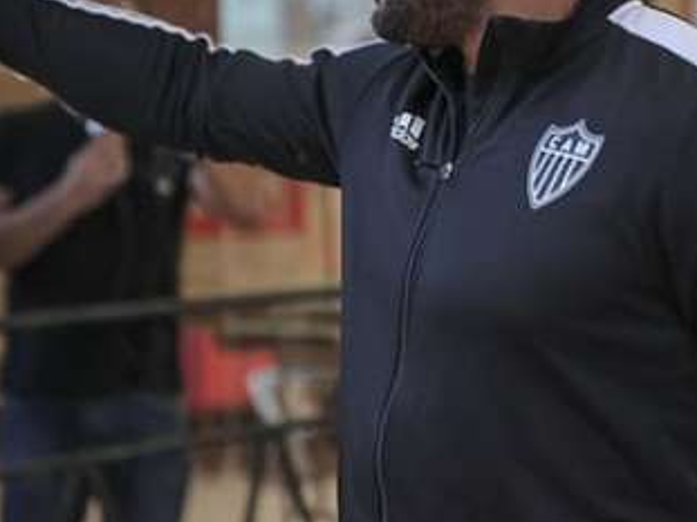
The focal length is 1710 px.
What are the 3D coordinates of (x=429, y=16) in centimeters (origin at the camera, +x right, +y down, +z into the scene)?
(7, -20, 137)

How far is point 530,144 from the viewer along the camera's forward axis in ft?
4.26

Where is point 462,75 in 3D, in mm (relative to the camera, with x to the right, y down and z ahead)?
(95, -155, 1417)

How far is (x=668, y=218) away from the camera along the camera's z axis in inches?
47.7

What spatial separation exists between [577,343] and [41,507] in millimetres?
2777

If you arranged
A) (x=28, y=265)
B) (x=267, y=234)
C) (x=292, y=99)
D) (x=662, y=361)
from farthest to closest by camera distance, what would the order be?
(x=267, y=234), (x=28, y=265), (x=292, y=99), (x=662, y=361)

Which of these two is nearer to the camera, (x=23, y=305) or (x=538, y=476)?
(x=538, y=476)

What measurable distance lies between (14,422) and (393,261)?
2.69m

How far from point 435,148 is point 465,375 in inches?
8.5

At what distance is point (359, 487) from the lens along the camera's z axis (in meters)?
1.39

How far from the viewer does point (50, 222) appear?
3.83 meters

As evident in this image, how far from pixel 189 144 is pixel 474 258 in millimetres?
491

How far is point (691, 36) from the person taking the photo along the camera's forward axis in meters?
1.31

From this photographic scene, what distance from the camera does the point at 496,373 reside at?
1270mm

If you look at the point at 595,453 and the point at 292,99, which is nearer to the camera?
the point at 595,453

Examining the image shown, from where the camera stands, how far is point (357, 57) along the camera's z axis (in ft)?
5.34

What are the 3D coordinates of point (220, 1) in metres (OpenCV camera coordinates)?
(-0.49, -0.99, 6.48)

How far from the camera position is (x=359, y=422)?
1.39 m

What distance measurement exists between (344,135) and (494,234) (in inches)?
13.4

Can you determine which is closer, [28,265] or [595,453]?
[595,453]

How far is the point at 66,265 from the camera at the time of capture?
398 cm

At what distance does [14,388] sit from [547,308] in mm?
2839

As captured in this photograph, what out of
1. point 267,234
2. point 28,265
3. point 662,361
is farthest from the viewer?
point 267,234
